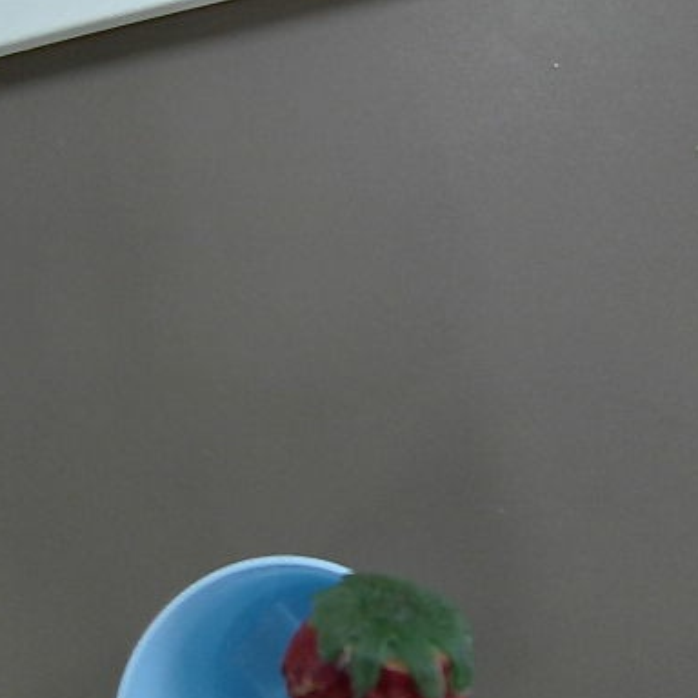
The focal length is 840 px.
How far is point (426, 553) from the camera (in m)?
0.265
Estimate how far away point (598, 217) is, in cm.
28.4
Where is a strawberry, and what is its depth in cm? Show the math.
Position in the image: (378, 668)
Opposite edges: (282, 664), (471, 664)
Apparent size = 471 - 282 = 189 px
Real size ~ 3.1 cm
Depth = focal length * real size / apparent size = 840 * 3.1 / 189 = 13.8 cm
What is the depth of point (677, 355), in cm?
26.9
